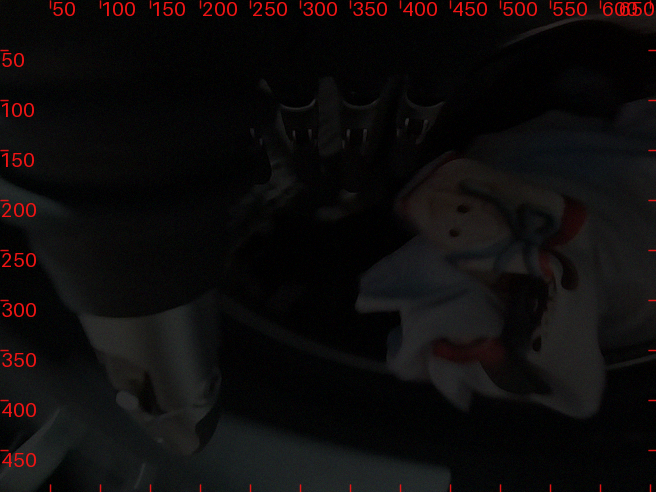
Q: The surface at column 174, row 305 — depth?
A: 72 millimetres
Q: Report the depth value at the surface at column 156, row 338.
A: 73 millimetres
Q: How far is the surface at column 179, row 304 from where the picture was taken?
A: 73 millimetres
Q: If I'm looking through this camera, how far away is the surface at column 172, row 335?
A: 74 millimetres
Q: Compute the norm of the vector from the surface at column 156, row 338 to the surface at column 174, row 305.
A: 9 millimetres
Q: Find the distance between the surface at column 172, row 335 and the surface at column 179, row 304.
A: 8 millimetres
